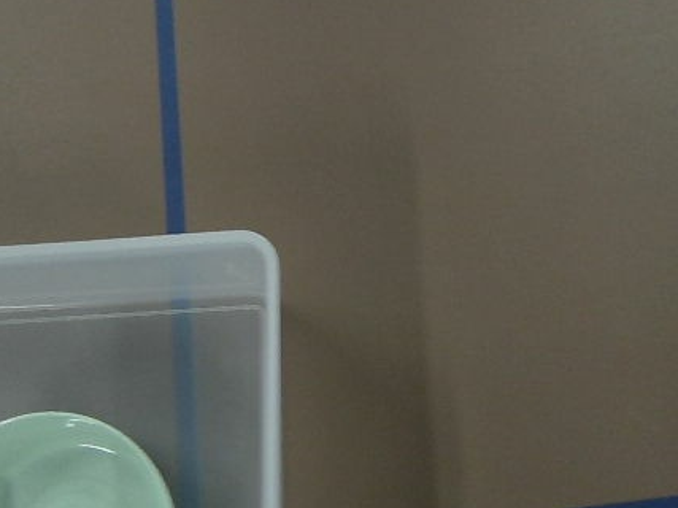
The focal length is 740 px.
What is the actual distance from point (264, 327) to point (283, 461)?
0.066 meters

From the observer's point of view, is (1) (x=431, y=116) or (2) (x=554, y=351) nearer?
(2) (x=554, y=351)

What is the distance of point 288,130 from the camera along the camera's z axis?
40.0 centimetres

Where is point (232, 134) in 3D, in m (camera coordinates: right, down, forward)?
(-0.058, -0.065, 0.400)

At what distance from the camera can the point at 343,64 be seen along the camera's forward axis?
1.335ft

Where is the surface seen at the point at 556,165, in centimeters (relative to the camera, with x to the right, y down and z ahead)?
(11.5, -4.7, 39.4)

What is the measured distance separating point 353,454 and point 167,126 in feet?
0.655

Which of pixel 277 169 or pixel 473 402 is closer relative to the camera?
pixel 473 402

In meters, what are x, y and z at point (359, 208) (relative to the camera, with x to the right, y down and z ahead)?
(0.011, -0.024, 0.390)

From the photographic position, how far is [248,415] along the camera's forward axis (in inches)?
14.52

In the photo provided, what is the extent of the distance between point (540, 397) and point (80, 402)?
23.0 cm

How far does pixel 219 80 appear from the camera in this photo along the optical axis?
0.406 meters

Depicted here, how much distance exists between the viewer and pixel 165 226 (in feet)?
1.281

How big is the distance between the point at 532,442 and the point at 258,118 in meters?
0.219

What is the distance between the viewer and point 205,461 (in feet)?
1.196

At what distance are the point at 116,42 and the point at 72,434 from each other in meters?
0.214

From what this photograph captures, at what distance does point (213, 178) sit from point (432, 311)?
0.136 m

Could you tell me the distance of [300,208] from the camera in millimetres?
391

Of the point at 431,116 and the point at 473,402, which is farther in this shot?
the point at 431,116

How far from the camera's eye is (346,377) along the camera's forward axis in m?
0.372

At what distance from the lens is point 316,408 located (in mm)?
369
